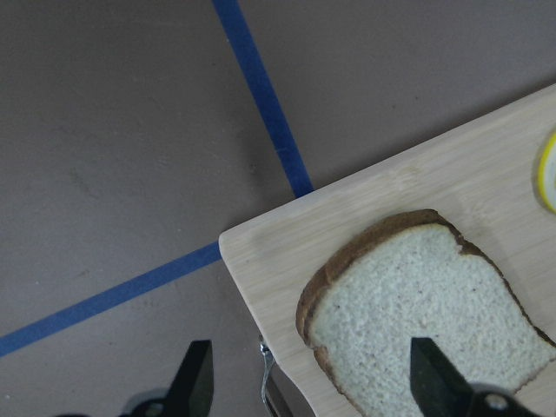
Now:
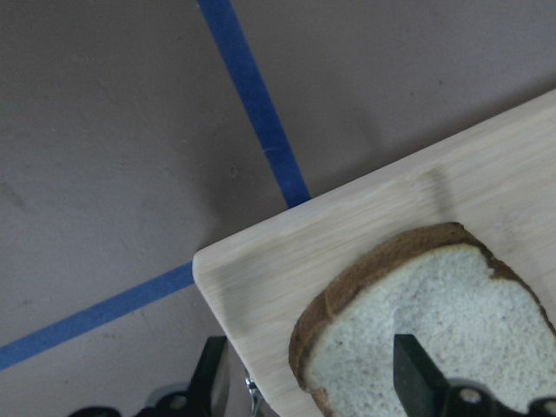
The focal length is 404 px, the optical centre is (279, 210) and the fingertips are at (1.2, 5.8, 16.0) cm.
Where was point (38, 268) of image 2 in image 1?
[96, 243]
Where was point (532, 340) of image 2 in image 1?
[500, 310]
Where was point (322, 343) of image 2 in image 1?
[323, 305]
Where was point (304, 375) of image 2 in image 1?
[308, 333]
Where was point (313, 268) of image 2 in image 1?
[316, 245]
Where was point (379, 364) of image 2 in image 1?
[370, 327]
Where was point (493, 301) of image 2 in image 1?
[464, 274]
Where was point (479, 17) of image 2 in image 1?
[445, 46]
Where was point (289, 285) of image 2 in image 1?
[297, 259]
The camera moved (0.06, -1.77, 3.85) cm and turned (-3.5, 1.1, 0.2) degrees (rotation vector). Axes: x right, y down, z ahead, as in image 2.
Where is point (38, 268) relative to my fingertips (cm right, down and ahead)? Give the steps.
In image 1: (96, 243)
Lens distortion: small
With the camera's turn undone = (96, 243) rotated by (3.5, -1.1, -0.2) degrees = (87, 219)
Parallax in x = 87 - 38 = 49 px
Pixels from centre = 87 - 279 = -192 px
Depth = (focal length * move right - pixels from centre * move ahead) / parallax = (404 * 0.06 - (-192) * 3.85) / 49 = (24.24 - (-739.2)) / 49 = 763.44 / 49 = 15.6 cm
Right of the camera = (x - centre x) * depth / focal length = (38 - 279) * 15.6 / 404 = -9.3 cm
Down from the camera = (y - centre y) * depth / focal length = (268 - 210) * 15.6 / 404 = 2.2 cm
From the fingertips = (right, down, depth) - fingertips = (-9.3, 2.2, 15.6) - (1.2, 5.8, 16.0) = (-10.5, -3.6, -0.4) cm
Between the fingers? no
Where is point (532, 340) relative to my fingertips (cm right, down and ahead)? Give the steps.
In image 1: (500, 310)
Lens distortion: small
With the camera's turn undone = (500, 310) rotated by (3.5, -1.1, -0.2) degrees = (488, 283)
Parallax in y = 283 - 340 = -57 px
Pixels from centre = 283 - 210 = 73 px
Depth = (focal length * move down - pixels from centre * move ahead) / parallax = (404 * (-1.77) - 73 * 3.85) / (-57) = (-715.08 - 281.05) / (-57) = -996.13 / (-57) = 17.5 cm
Right of the camera = (x - centre x) * depth / focal length = (532 - 279) * 17.5 / 404 = 11.0 cm
Down from the camera = (y - centre y) * depth / focal length = (340 - 210) * 17.5 / 404 = 5.6 cm
From the fingertips = (right, down, depth) - fingertips = (11.0, 5.6, 17.5) - (1.2, 5.8, 16.0) = (9.8, -0.2, 1.5) cm
Between the fingers? no
